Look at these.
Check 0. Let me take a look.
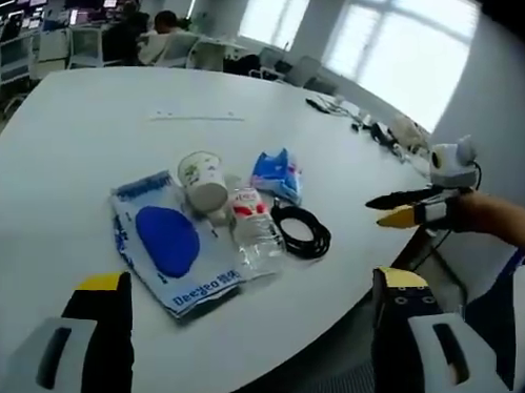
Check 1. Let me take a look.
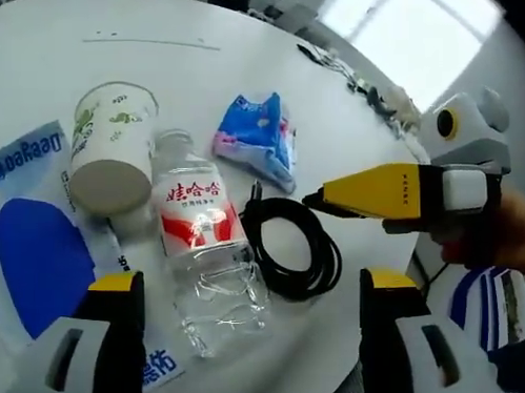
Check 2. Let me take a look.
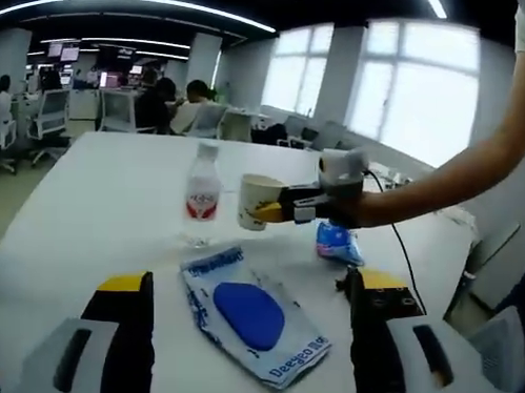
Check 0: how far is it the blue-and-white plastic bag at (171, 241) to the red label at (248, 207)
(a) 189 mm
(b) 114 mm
b
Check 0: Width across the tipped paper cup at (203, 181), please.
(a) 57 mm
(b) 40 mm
a
